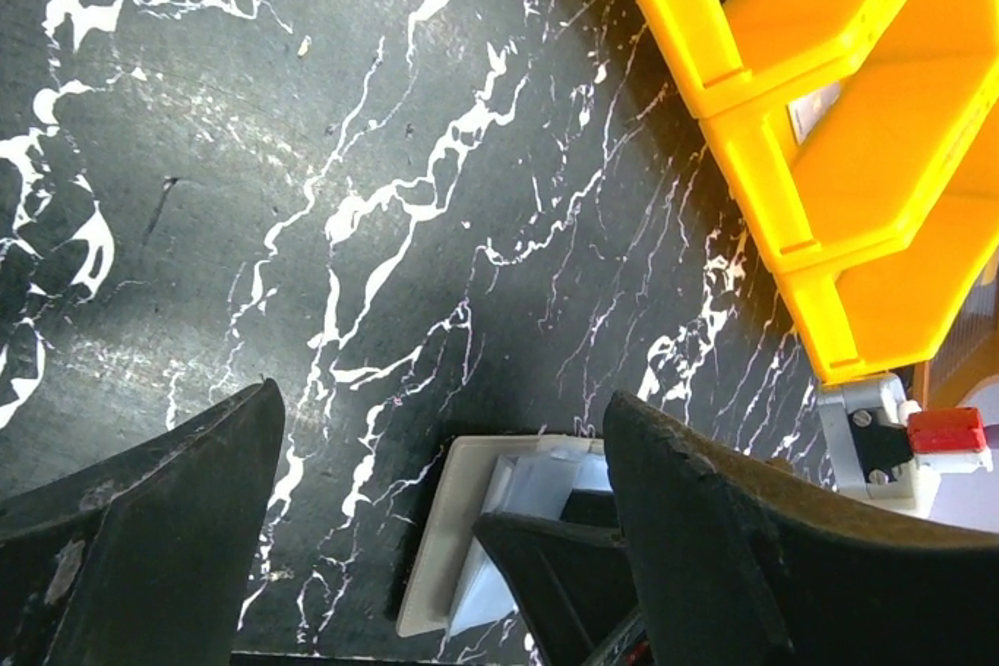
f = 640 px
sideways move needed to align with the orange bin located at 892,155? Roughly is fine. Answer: 0.26 meters right
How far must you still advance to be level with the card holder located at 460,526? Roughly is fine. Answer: 0.04 meters
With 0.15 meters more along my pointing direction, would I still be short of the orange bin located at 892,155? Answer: Yes
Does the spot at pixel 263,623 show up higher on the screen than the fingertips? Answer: No
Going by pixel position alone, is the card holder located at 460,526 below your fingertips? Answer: Yes
